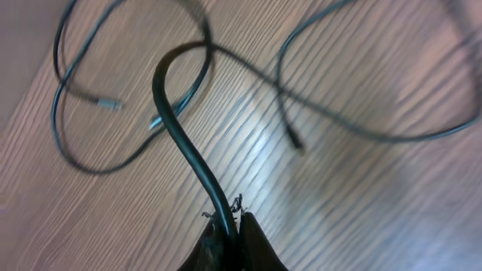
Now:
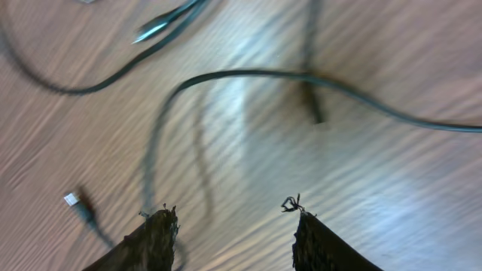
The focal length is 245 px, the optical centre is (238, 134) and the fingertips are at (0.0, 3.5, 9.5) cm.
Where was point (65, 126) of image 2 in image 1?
[96, 200]
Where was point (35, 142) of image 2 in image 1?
[71, 219]
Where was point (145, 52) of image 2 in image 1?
[155, 134]
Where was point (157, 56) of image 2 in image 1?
[162, 136]
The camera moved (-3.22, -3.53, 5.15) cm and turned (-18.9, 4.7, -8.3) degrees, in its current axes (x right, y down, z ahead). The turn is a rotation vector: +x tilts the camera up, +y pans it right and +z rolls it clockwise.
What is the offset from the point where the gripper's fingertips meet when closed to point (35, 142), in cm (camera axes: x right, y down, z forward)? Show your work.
In image 1: (71, 219)
Lens distortion: small
Corrected for the turn = (71, 219) rotated by (18.9, -4.7, 8.3) degrees = (43, 111)
Shift in y = 111 - 142 = -31 px
Pixels from centre = 111 - 134 = -23 px
Depth = (focal length · move down - pixels from centre · move ahead) / shift = (245 · (-3.53) - (-23) · 5.15) / (-31) = (-864.85 - (-118.45)) / (-31) = -746.4 / (-31) = 24.1 cm
Right of the camera ≈ -20.3 cm
Down from the camera ≈ 0.8 cm
Offset = (right, down, depth) - fingertips = (-20.3, 0.8, 24.1) - (0.0, 3.5, 9.5) = (-20.3, -2.7, 14.6) cm
Is that point where the fingertips would close? no
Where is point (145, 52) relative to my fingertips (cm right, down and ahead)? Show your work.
In image 1: (155, 134)
Lens distortion: small
Corrected for the turn = (155, 134) rotated by (18.9, -4.7, 8.3) degrees = (133, 34)
Shift in y = 34 - 52 = -18 px
Pixels from centre = 34 - 134 = -100 px
Depth = (focal length · move down - pixels from centre · move ahead) / shift = (245 · (-3.53) - (-100) · 5.15) / (-18) = (-864.85 - (-515)) / (-18) = -349.85 / (-18) = 19.4 cm
Right of the camera = (x - centre x) · depth / focal length = (145 - 238) · 19.4 / 245 = -7.4 cm
Down from the camera = (y - centre y) · depth / focal length = (52 - 134) · 19.4 / 245 = -6.5 cm
Offset = (right, down, depth) - fingertips = (-7.4, -6.5, 19.4) - (0.0, 3.5, 9.5) = (-7.4, -10.0, 9.9) cm
Is that point where the fingertips would close? no
